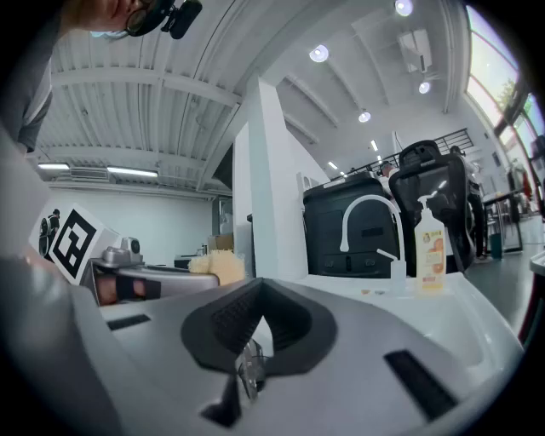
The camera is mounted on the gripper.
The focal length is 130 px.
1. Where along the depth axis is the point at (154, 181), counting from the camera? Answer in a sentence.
That's 3.06 meters.
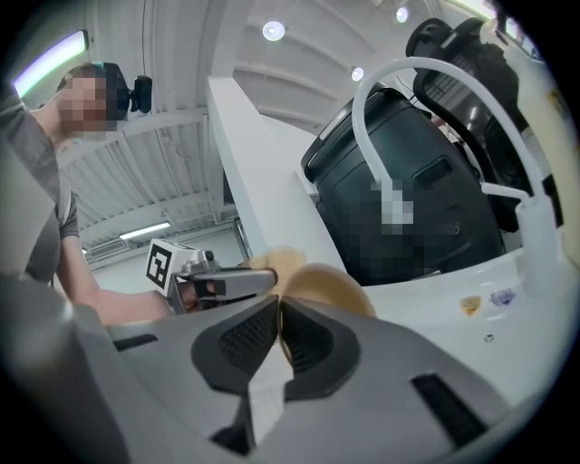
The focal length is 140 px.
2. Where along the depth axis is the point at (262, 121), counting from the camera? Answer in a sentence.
That's 0.63 meters.
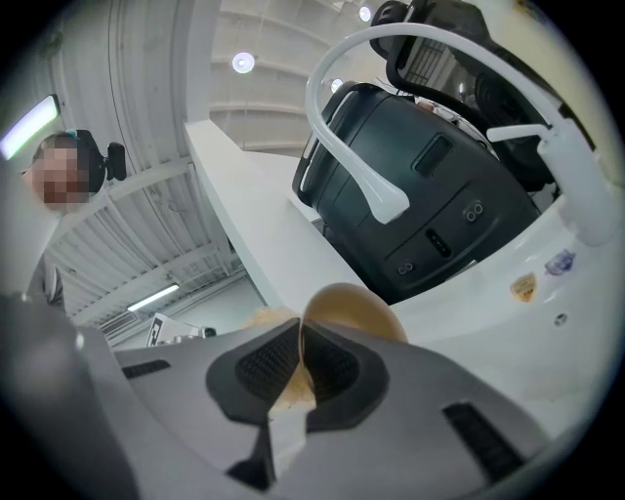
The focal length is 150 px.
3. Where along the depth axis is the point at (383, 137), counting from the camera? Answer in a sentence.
That's 0.31 meters.
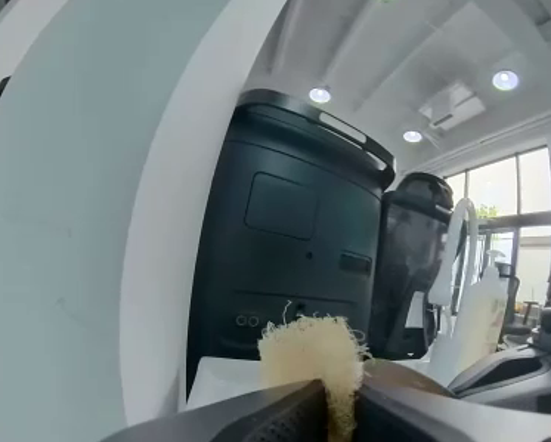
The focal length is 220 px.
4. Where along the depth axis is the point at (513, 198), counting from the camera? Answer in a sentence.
That's 3.10 meters.
